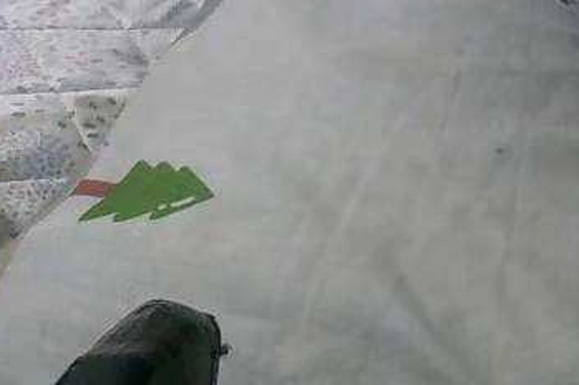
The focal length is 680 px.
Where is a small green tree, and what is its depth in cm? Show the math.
Position in the image: (161, 191)
Opposite edges: (86, 211), (195, 174)
Span in pixels = sqrt((195 - 86)^2 + (211 - 174)^2) = 115 px
True span: about 4.1 cm
Distance from the camera = focal length * true span / span in pixels = 680 * 4.1 / 115 = 24.2 cm
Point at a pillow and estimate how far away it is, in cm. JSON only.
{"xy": [394, 166], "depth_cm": 25.5}
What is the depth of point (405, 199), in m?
0.24
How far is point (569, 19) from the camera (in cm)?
40.1
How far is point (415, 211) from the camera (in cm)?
24.1
